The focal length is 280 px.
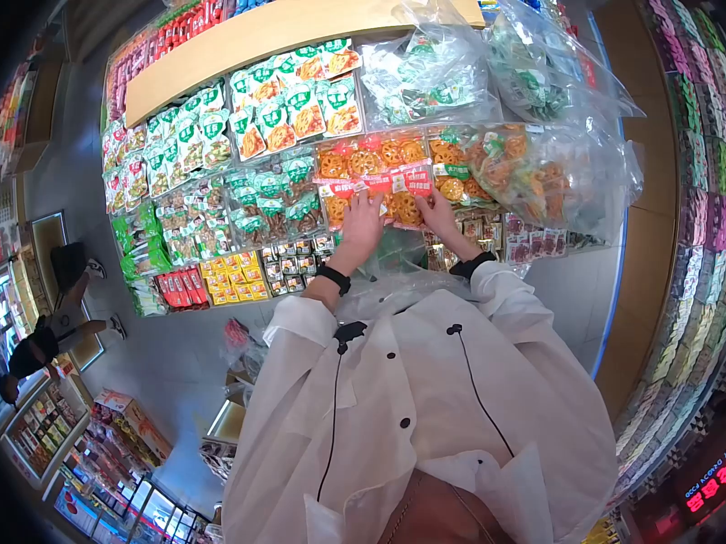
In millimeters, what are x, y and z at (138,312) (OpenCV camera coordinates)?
(-1130, 199, 1038)

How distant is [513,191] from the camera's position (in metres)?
0.513

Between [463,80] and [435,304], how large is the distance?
16.60 inches

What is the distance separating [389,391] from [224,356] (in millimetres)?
1822

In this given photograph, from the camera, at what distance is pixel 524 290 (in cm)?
41.7

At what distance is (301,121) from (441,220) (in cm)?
32.9

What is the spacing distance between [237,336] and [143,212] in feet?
4.064

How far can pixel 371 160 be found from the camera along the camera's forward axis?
587mm

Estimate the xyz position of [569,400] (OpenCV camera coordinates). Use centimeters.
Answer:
(22.5, 14.4, 21.8)

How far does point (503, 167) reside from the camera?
1.673 ft

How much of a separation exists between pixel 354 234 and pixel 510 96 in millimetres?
410

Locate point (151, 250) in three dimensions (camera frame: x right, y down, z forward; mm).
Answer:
(-739, -74, 758)

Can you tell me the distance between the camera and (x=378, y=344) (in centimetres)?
38.3

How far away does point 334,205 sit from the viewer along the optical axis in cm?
64.3

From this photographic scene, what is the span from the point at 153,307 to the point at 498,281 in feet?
4.282

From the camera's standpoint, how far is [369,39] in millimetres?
437

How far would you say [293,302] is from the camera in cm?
40.4

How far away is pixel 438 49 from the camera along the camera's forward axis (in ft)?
1.238

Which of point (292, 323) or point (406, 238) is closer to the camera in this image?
point (292, 323)
